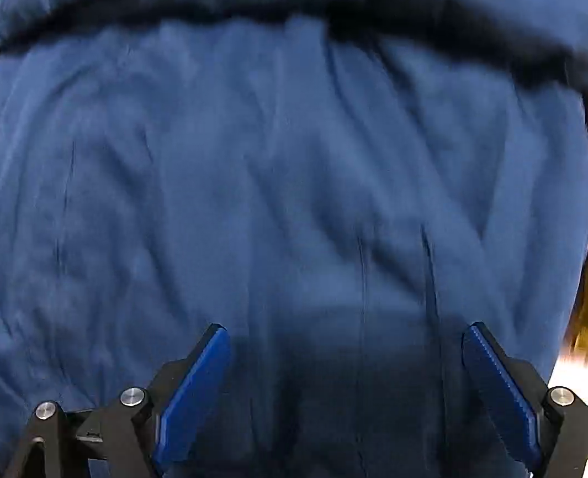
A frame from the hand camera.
Please compute the straight-line distance between the spot at 260,62 and the large navy blue garment at 258,186.
a) 61 millimetres
b) 9 millimetres
c) 33 millimetres
d) 17 millimetres
a
Please compute the straight-line distance between the spot at 87,156 and the spot at 270,141.
a) 175 millimetres
b) 104 millimetres
c) 492 millimetres
d) 294 millimetres
b
Checking: how far is the spot at 270,141 from my camera right now?
a) 208 millimetres
b) 336 millimetres
c) 129 millimetres
d) 80 millimetres
c
The large navy blue garment at 258,186 — depth?
a) 128 millimetres
b) 80 millimetres
a
How far back is the spot at 87,156 relative to the spot at 445,221, as seen by the camera?
a) 44 millimetres
b) 21 millimetres
a
